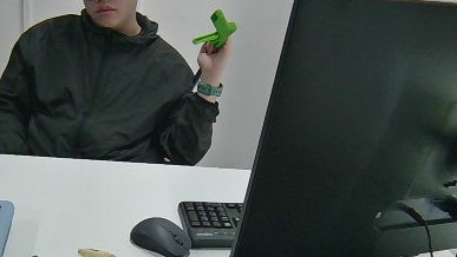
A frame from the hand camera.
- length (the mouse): 9.7 cm.
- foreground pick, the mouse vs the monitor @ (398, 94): The monitor.
